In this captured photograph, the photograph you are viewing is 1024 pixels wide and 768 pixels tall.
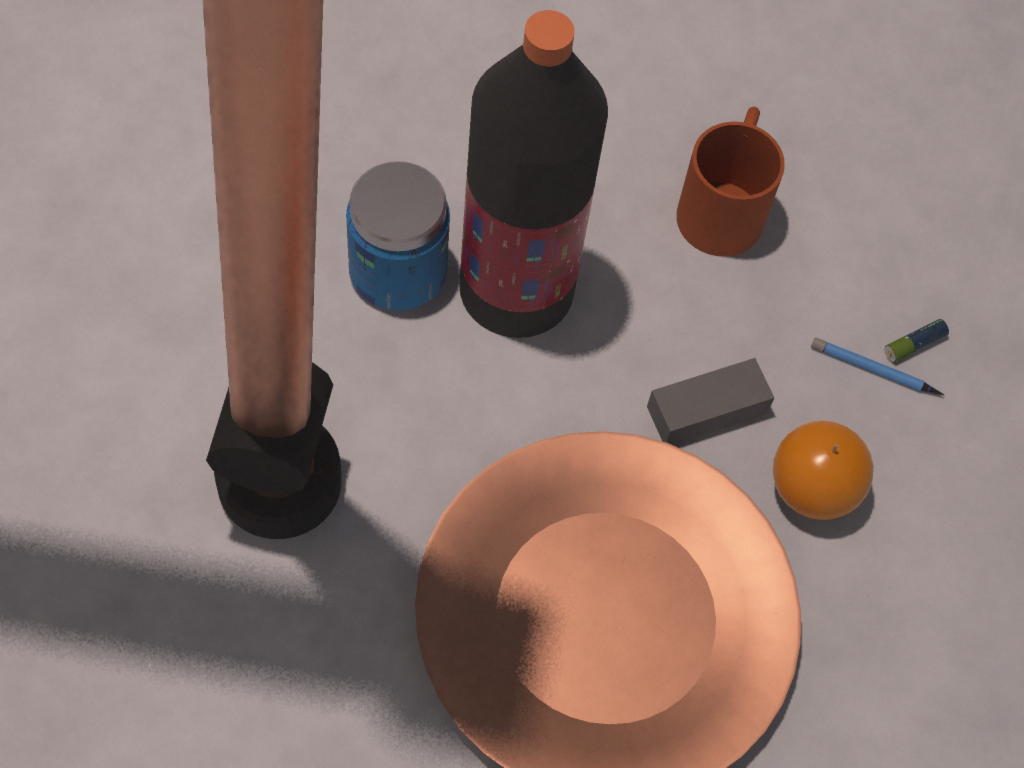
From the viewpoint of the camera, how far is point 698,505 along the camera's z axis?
1217mm

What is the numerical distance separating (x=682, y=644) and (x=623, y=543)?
3.27 inches

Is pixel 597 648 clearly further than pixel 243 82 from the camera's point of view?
Yes

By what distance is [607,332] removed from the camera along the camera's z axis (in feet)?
4.231

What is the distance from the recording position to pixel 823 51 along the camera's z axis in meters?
1.421

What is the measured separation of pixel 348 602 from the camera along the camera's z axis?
1.182 m

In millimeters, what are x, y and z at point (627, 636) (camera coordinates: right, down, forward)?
(80, 174, 1179)

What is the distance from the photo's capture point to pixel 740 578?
119.6 centimetres

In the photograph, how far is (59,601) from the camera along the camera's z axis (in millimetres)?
1170

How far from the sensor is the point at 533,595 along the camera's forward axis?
1188 millimetres

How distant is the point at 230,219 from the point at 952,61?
2.571 feet

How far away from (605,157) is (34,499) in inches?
20.15

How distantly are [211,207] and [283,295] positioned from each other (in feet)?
1.375

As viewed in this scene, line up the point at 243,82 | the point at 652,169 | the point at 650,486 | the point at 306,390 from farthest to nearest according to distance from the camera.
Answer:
the point at 652,169 → the point at 650,486 → the point at 306,390 → the point at 243,82

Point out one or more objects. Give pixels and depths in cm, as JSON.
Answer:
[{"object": "mug", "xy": [733, 172], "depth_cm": 133.7}, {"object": "pen", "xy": [873, 366], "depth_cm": 128.1}]

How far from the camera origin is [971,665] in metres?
1.189

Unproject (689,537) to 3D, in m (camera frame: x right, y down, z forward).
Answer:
(0.126, 0.109, 1.212)

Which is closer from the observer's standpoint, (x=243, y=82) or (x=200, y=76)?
(x=243, y=82)
